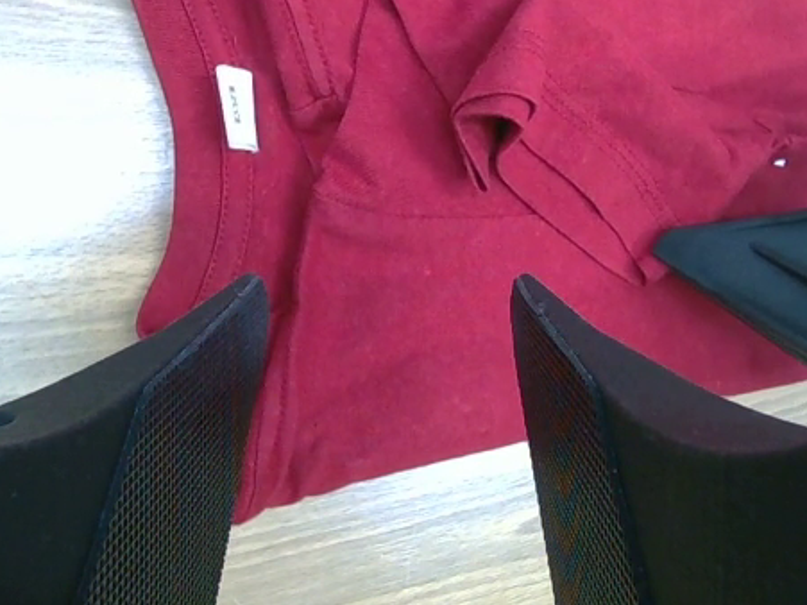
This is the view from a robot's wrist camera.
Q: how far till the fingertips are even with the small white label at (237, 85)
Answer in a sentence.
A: The gripper's remaining advance to be level with the small white label at (237, 85) is 9.3 cm.
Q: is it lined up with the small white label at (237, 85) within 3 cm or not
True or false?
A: false
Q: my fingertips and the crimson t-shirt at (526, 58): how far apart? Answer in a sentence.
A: Measured from the fingertips, the crimson t-shirt is 11.8 cm away.
